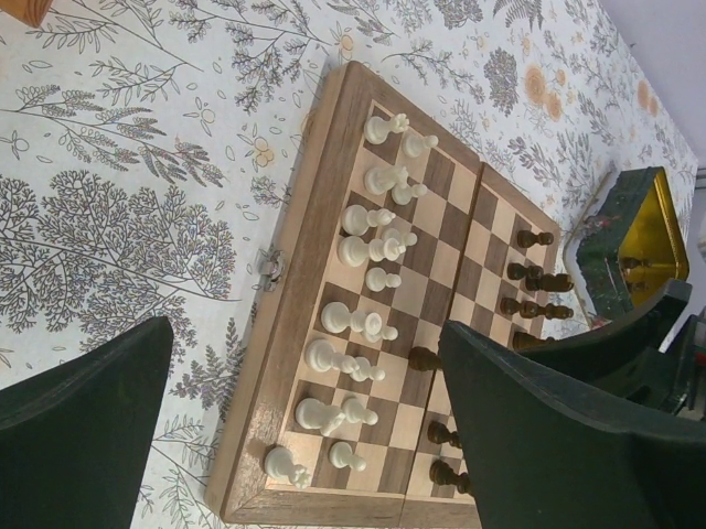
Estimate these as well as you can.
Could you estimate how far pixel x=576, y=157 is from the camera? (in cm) ~56.1 centimetres
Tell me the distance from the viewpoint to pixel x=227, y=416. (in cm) ~27.2 centimetres
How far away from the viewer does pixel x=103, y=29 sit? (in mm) ~228 millimetres
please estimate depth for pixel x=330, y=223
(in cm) ~29.3 centimetres
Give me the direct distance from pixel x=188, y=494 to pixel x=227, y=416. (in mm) ~48 millimetres
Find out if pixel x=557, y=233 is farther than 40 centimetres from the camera yep
